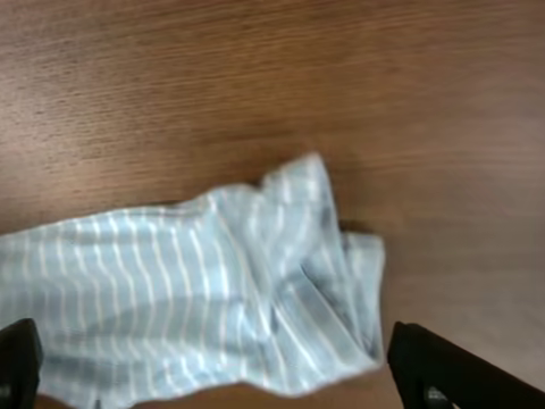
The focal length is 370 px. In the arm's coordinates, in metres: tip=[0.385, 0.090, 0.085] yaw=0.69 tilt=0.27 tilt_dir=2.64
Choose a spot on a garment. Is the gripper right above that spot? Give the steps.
Garment: pixel (193, 295)
Where the gripper would land: (241, 246)
Offset right in the picture ~ -0.025 m
Offset up in the picture ~ -0.032 m
Picture right, in the arm's axes = (cos(yaw), sin(yaw)) = (cos(0.69), sin(0.69)) = (0.771, 0.637)
Picture up, in the arm's axes = (-sin(yaw), cos(yaw)) = (-0.637, 0.771)
Move = offset right * picture right + offset up * picture up = -0.025 * (0.771, 0.637) + (-0.032) * (-0.637, 0.771) = (0.001, -0.041) m
New position = tip + move = (0.385, 0.090) + (0.001, -0.041) = (0.386, 0.049) m
Length of the move = sqrt(0.001**2 + (-0.041)**2) = 0.041 m
Lined up (within 0.02 m)? 0.041 >= 0.02, so no
